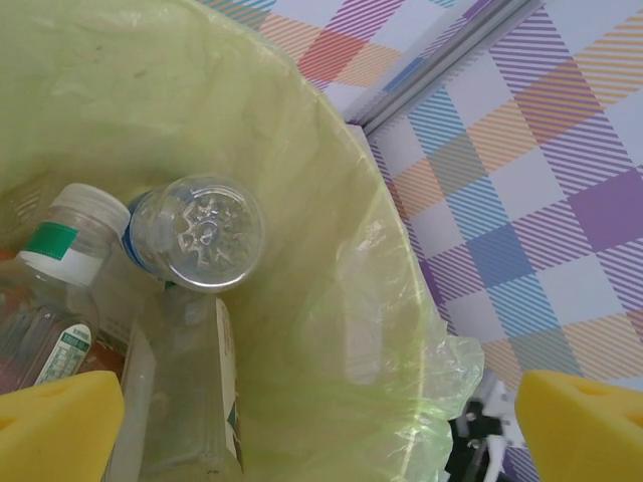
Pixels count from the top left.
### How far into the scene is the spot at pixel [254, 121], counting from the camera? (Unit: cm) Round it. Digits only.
24

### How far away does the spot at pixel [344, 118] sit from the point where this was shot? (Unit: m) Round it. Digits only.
0.77

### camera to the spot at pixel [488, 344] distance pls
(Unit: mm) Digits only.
688

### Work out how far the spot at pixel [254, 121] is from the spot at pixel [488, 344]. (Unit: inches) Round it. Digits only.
24

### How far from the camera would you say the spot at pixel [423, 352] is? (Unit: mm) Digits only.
190

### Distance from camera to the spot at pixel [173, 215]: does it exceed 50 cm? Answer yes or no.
no

